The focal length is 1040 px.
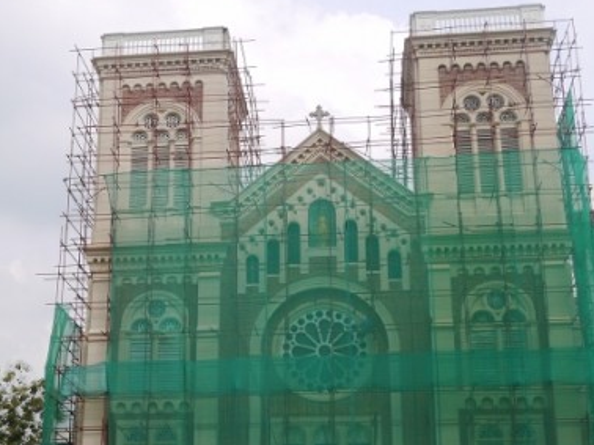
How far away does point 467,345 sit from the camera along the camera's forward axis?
31.2 meters

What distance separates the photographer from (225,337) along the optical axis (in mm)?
31270

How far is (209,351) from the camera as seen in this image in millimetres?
31556

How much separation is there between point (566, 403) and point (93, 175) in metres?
18.4

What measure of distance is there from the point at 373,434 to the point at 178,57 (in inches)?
681

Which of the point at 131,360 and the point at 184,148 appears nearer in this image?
the point at 131,360

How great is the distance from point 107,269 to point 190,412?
756 centimetres

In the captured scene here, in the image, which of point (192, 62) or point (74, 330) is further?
point (192, 62)

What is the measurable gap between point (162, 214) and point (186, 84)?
7.55 meters

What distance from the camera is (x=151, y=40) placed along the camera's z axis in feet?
134

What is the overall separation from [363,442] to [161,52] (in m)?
17.7

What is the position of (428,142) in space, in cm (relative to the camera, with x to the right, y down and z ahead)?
(476, -290, 3844)

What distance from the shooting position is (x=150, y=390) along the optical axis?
30.5 meters

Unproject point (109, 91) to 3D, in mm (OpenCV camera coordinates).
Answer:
(-7225, -5012, 39987)

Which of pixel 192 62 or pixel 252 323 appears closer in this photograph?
pixel 252 323

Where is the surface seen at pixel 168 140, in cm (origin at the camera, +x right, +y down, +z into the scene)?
(-481, -306, 3903)

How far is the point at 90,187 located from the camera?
37443 millimetres

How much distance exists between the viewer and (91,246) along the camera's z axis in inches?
1409

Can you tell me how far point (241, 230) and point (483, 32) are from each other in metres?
12.3

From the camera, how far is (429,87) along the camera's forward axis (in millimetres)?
39242

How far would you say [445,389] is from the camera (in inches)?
1173
